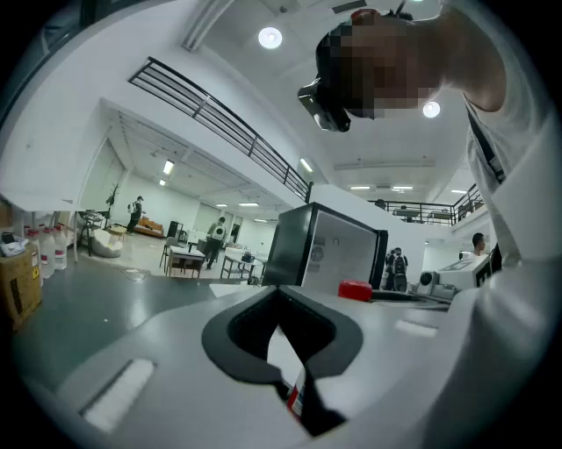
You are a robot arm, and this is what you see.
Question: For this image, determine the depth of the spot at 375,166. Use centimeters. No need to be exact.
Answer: Around 579 centimeters.

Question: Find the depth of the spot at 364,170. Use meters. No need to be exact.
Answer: Looks like 6.42 meters.

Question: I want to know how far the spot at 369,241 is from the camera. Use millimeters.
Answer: Maybe 614 millimeters.

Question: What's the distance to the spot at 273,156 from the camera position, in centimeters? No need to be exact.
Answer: Roughly 432 centimeters from the viewpoint.

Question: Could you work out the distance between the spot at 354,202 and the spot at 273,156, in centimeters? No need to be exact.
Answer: 363 centimeters

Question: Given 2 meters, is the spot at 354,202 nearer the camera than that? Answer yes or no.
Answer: no

